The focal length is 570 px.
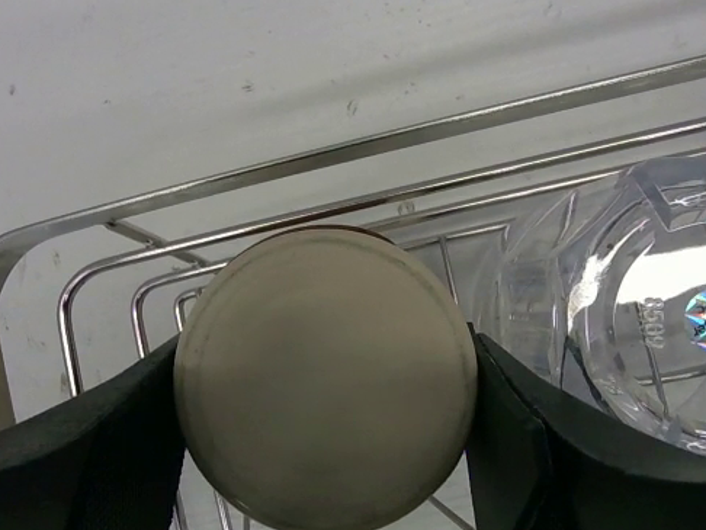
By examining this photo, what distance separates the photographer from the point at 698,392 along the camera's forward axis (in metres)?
0.104

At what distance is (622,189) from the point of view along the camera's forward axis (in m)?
0.105

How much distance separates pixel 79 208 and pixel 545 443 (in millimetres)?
222

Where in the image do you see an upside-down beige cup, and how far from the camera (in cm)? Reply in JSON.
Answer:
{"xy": [326, 379], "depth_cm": 11.0}

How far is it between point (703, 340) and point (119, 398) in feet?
0.343

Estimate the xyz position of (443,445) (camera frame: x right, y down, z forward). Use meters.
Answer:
(0.018, 0.036, 0.111)

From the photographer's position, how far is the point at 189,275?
234 mm

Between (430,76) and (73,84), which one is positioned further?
(73,84)

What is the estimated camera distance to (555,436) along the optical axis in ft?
0.258

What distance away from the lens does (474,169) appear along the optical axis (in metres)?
0.217

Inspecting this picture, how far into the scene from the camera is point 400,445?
0.111m

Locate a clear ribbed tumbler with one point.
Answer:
(702, 318)

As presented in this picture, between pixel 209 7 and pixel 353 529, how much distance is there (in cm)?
20.9

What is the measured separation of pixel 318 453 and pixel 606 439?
0.056m

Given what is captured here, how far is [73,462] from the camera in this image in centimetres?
7.6

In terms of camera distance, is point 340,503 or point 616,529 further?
point 340,503

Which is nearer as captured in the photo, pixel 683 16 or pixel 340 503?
pixel 340 503

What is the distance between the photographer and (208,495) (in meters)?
0.232

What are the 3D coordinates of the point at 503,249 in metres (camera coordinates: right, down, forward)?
(0.058, -0.006, 0.216)
